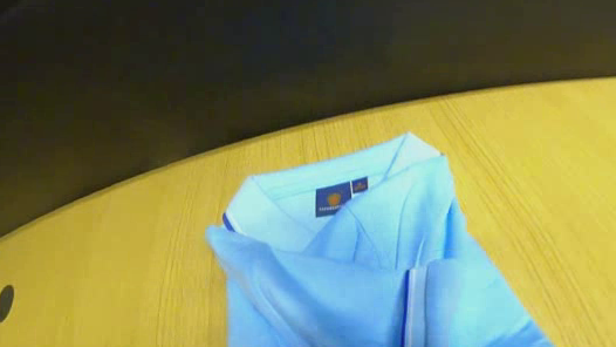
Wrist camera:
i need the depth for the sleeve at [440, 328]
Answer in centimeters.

It's roughly 15.6 cm from the lens.

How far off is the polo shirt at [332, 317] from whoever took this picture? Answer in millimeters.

Somewhere near 185 mm.

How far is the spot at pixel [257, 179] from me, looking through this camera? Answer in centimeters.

The spot at pixel [257, 179] sits about 31.6 cm away.

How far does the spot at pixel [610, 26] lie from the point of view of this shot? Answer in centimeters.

Roughly 25.4 cm from the viewpoint.

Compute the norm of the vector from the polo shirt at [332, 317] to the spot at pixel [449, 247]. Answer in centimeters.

That's roughly 8.5 cm.

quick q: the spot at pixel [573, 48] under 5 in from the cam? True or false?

False.

